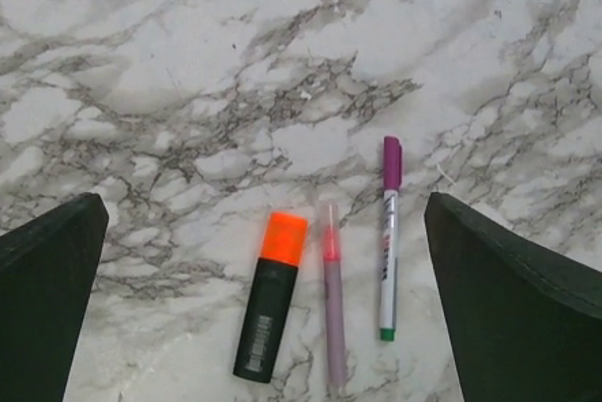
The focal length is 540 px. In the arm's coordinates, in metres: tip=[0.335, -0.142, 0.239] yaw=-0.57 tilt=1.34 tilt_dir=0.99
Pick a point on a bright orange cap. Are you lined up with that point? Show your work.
Bright orange cap: at (288, 230)
Going straight down, the gripper lands at: (264, 318)
Offset right in the image ≈ 0.015 m
Offset up in the image ≈ 0.056 m
Image right, in the arm's axes = (cos(yaw), sin(yaw)) = (cos(-0.57), sin(-0.57)) = (0.842, -0.540)
Image up, in the arm's axes = (-sin(yaw), cos(yaw)) = (0.540, 0.842)
Move = offset right × image right + offset up × image up = 0.015 × (0.842, -0.540) + 0.056 × (0.540, 0.842) = (0.043, 0.039) m
Target = tip + move = (0.335, -0.142) + (0.043, 0.039) = (0.378, -0.103) m
Length of the move = √(0.043² + 0.039²) = 0.058 m
Lined up (within 0.02 m)? 0.058 ≥ 0.02, so no
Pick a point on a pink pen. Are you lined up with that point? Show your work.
Pink pen: at (335, 344)
Going straight down, the gripper lands at: (264, 318)
Offset right in the image ≈ 0.046 m
Offset up in the image ≈ -0.014 m
Image right, in the arm's axes = (cos(yaw), sin(yaw)) = (cos(-0.57), sin(-0.57)) = (0.842, -0.540)
Image up, in the arm's axes = (-sin(yaw), cos(yaw)) = (0.540, 0.842)
Move = offset right × image right + offset up × image up = 0.046 × (0.842, -0.540) + (-0.014) × (0.540, 0.842) = (0.031, -0.037) m
Target = tip + move = (0.335, -0.142) + (0.031, -0.037) = (0.366, -0.179) m
Length of the move = √(0.031² + (-0.037)²) = 0.048 m
Lined up (within 0.02 m)? 0.048 ≥ 0.02, so no
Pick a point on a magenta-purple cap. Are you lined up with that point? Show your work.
Magenta-purple cap: at (390, 145)
Going straight down, the gripper lands at: (264, 318)
Offset right in the image ≈ 0.090 m
Offset up in the image ≈ 0.122 m
Image right, in the arm's axes = (cos(yaw), sin(yaw)) = (cos(-0.57), sin(-0.57)) = (0.842, -0.540)
Image up, in the arm's axes = (-sin(yaw), cos(yaw)) = (0.540, 0.842)
Move = offset right × image right + offset up × image up = 0.090 × (0.842, -0.540) + 0.122 × (0.540, 0.842) = (0.142, 0.054) m
Target = tip + move = (0.335, -0.142) + (0.142, 0.054) = (0.477, -0.088) m
Length of the move = √(0.142² + 0.054²) = 0.152 m
Lined up (within 0.02 m)? 0.152 ≥ 0.02, so no
